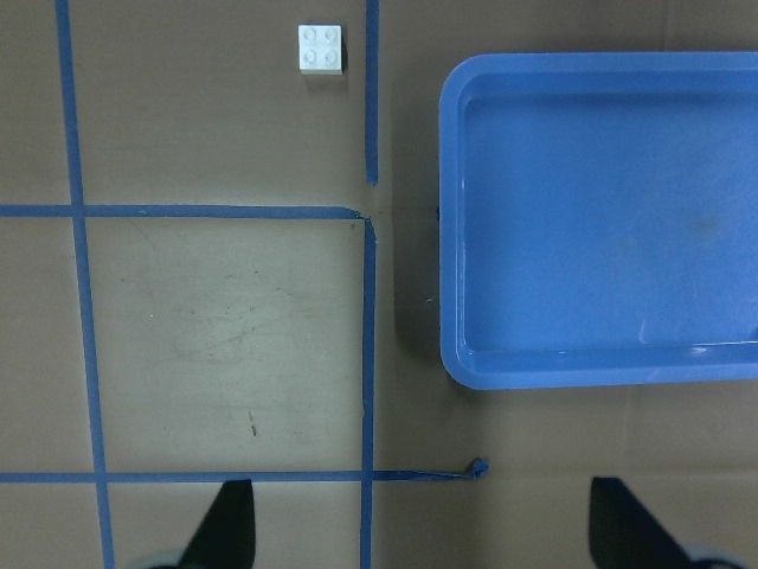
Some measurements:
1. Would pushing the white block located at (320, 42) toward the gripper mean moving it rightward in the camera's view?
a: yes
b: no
a
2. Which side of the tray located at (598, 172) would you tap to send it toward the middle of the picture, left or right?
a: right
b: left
a
